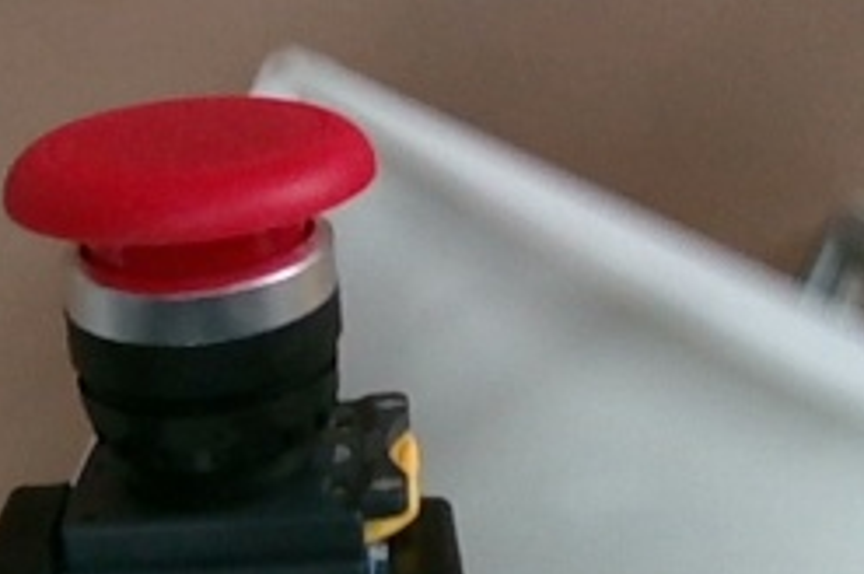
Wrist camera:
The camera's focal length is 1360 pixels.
Prompt: Do you think the red cap at x=190, y=176 or the drawer at x=774, y=540 is closer to the camera?
Options: the drawer | the red cap
Response: the red cap

Prompt: How long do you think the red cap at x=190, y=176 is?
Options: 11.7 cm | 3.8 cm | 6.7 cm | 20.7 cm
Response: 3.8 cm

Prompt: Work out how far the red cap at x=190, y=176 is from the drawer at x=774, y=540.
Options: 43.6 cm | 19.8 cm
Response: 19.8 cm

